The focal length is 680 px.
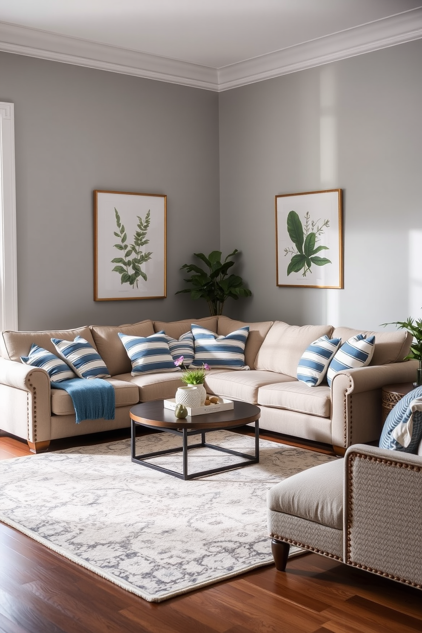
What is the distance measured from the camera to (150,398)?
5625 millimetres

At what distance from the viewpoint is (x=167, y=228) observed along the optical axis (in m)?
7.04

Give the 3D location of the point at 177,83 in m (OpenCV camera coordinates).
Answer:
(-0.34, -2.37, 6.96)

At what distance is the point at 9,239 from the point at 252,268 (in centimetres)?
249

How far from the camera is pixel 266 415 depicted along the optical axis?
5.43 metres

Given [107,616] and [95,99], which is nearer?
[107,616]

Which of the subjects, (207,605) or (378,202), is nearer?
(207,605)

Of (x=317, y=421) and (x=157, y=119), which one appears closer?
(x=317, y=421)

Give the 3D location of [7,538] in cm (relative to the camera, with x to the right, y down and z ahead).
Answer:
(-104, 113, 349)

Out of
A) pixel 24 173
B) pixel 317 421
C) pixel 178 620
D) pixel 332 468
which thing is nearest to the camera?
pixel 178 620

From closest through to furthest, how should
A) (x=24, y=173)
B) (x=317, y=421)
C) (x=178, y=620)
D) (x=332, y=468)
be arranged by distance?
(x=178, y=620), (x=332, y=468), (x=317, y=421), (x=24, y=173)

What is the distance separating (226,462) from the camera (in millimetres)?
4820

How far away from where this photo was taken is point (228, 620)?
2.65m

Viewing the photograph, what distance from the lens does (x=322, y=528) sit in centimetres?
292

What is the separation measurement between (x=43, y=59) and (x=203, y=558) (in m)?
4.66

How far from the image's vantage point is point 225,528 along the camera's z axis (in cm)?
356

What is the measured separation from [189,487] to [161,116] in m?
4.07

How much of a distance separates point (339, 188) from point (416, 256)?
1055 mm

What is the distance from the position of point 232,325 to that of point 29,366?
2.24 m

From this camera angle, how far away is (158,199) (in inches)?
273

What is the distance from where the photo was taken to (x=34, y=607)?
274 centimetres

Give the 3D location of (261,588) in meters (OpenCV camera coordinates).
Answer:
(0.22, 1.16, 2.92)

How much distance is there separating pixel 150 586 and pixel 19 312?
364 centimetres
